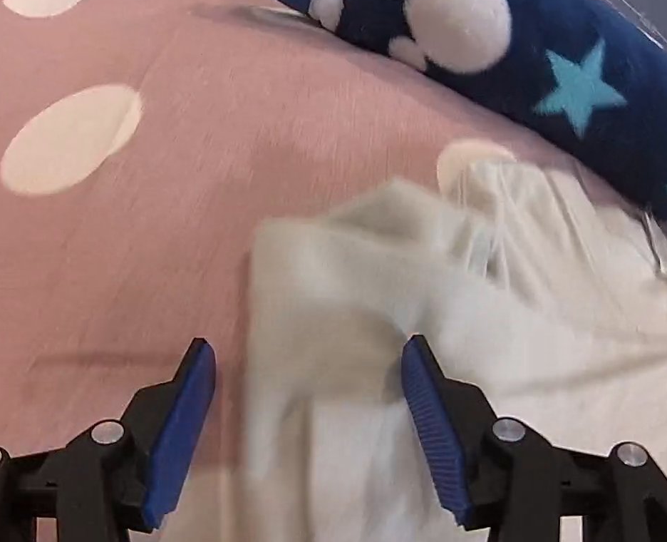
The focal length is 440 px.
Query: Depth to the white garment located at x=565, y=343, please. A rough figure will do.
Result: The depth is 16cm.
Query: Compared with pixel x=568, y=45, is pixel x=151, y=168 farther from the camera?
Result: no
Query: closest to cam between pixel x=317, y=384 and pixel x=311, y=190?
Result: pixel x=317, y=384
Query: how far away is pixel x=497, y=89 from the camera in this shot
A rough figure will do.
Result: Looks like 22cm.
